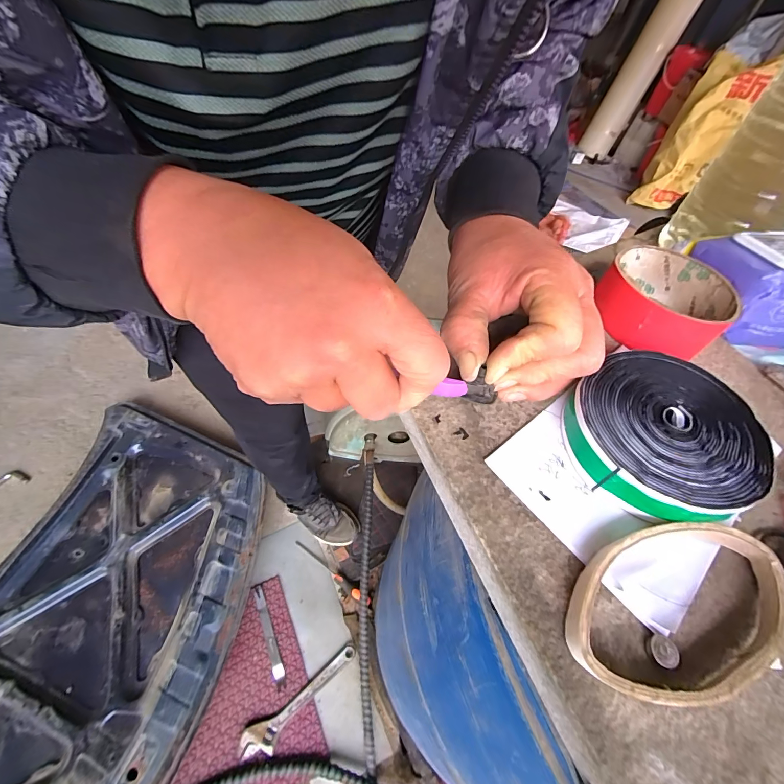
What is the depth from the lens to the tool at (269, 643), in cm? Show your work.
Opposite edges: (258, 584), (281, 687)
Physical size across the line of sight ~ 26.1 cm
Size in the image = sqrt((281 - 258)**2 + (687 - 584)**2) = 106 px
Focal length ~ 370 px
Depth = focal length * physical size / size in the image = 370 * 26.1 / 106 = 91.1 cm
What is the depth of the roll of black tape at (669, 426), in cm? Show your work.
Opposite edges: (566, 440), (771, 440)
Physical size across the line of sight ~ 11.3 cm
Size in the image = 771 - 566 = 205 px
Depth = focal length * physical size / size in the image = 370 * 11.3 / 205 = 20.4 cm
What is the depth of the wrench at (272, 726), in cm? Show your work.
Opposite edges: (345, 644), (249, 760)
Physical size across the line of sight ~ 34.0 cm
Size in the image = sqrt((345 - 249)**2 + (760 - 644)**2) = 151 px
Depth = focal length * physical size / size in the image = 370 * 34.0 / 151 = 83.3 cm
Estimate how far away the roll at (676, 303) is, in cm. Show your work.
Opposite edges: (595, 302), (740, 302)
Physical size across the line of sight ~ 10.3 cm
Size in the image = 740 - 595 = 145 px
Depth = focal length * physical size / size in the image = 370 * 10.3 / 145 = 26.3 cm
